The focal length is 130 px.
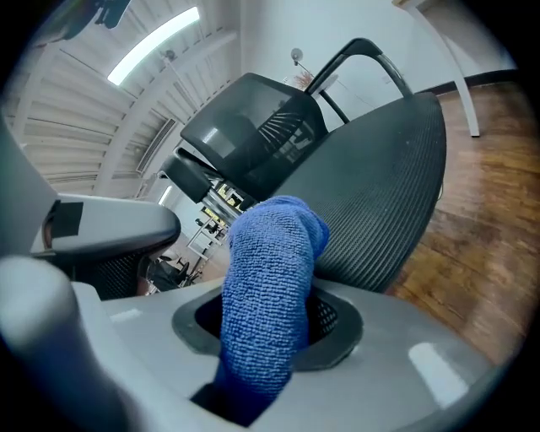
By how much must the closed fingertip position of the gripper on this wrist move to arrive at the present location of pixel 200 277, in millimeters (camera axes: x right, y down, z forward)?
(-1576, 1506, 2558)

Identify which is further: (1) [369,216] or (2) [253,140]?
(2) [253,140]

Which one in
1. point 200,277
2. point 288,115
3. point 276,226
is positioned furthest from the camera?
point 200,277

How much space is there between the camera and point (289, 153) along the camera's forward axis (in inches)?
18.27

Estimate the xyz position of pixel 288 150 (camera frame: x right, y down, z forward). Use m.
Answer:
(0.083, -0.238, 0.461)

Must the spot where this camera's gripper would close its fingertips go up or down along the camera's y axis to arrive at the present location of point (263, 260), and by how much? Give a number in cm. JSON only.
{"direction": "up", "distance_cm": 2.9}

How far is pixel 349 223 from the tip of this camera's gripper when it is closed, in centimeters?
10.9

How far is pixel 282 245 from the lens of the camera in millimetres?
64

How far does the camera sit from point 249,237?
6.9 centimetres

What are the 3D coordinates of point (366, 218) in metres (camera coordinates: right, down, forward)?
(0.103, 0.007, 0.111)

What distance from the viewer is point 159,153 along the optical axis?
2.280 meters

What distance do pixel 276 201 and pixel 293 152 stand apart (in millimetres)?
448

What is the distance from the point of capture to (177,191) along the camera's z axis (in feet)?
14.534

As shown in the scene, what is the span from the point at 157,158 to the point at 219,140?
3.190 m

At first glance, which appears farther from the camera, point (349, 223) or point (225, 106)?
point (225, 106)

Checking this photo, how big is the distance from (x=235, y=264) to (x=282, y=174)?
1.479ft

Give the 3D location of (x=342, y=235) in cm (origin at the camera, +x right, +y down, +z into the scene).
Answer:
(8.0, 2.5, 12.3)

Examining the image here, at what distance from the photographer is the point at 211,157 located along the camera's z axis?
1.394ft

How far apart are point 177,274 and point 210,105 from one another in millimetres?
3225

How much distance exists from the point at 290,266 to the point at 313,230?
34 mm

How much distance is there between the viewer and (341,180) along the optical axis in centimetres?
19.0

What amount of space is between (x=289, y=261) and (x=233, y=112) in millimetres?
604

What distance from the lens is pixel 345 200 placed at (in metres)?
0.153

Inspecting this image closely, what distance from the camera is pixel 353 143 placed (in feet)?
0.762

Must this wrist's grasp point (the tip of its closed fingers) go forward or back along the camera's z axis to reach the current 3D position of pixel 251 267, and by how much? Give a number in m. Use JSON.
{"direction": "back", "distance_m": 0.045}

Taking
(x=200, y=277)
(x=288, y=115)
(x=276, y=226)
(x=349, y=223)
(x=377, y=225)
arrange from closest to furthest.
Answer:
1. (x=276, y=226)
2. (x=377, y=225)
3. (x=349, y=223)
4. (x=288, y=115)
5. (x=200, y=277)

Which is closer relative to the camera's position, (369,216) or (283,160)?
(369,216)
